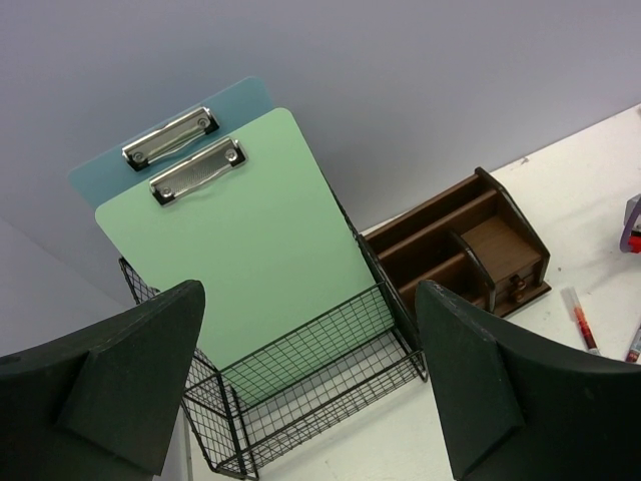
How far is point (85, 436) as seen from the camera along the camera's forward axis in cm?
7.7

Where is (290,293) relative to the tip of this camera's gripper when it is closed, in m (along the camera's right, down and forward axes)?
(-0.031, 0.037, 0.292)

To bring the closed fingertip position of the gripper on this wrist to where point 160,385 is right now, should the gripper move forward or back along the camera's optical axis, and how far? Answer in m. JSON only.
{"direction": "back", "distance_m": 0.037}

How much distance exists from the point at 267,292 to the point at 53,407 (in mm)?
367

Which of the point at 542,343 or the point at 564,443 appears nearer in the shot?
the point at 564,443

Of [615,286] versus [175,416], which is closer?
[175,416]

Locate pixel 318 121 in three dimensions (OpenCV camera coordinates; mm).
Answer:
(-6, -158, 500)

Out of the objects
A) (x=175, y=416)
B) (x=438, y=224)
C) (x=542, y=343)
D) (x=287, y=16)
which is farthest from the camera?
(x=438, y=224)

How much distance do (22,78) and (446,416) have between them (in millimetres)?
461

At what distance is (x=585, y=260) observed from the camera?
20.79 inches

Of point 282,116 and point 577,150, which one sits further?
point 577,150

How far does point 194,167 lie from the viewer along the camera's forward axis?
1.230ft

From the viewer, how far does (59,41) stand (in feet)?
1.176

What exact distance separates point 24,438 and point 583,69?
2.397 ft

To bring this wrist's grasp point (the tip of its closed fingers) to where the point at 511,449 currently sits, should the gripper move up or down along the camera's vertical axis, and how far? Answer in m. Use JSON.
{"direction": "down", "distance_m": 0.024}

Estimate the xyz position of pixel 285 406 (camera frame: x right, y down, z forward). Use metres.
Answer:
(-0.051, 0.220, 0.533)

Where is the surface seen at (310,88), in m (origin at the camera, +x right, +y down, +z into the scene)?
(-0.015, -0.187, 0.465)

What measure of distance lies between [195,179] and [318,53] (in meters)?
0.203

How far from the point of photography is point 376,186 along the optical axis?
611mm

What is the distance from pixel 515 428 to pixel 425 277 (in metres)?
0.407

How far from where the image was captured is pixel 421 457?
17.74 inches

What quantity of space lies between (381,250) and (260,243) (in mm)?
162

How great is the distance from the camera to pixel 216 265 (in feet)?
1.342

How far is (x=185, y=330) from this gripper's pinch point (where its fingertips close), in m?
0.046

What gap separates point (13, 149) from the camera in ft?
1.340

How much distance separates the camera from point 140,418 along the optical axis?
100 mm

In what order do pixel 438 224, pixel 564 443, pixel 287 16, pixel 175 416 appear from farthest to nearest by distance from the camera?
1. pixel 438 224
2. pixel 287 16
3. pixel 175 416
4. pixel 564 443
